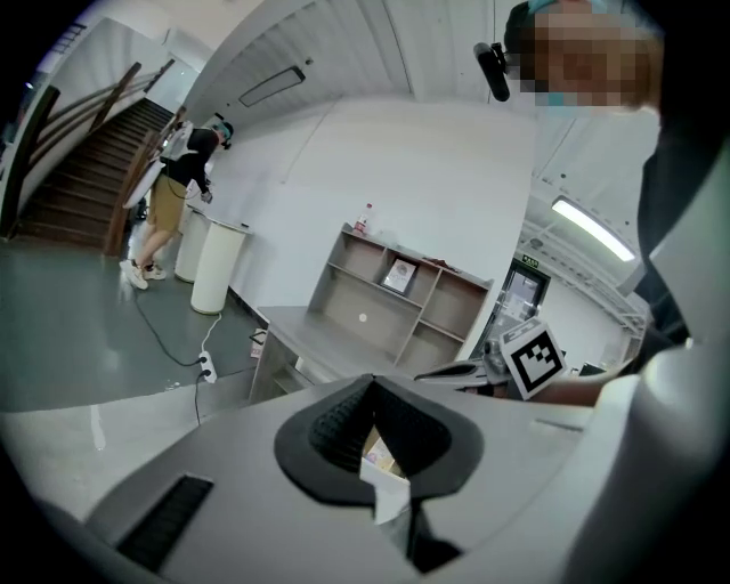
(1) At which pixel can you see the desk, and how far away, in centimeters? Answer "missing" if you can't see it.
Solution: (301,338), 71.5 centimeters
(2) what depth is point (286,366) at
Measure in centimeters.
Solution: 106.1 centimeters
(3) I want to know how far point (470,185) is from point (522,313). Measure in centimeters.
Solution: 349.4 centimeters
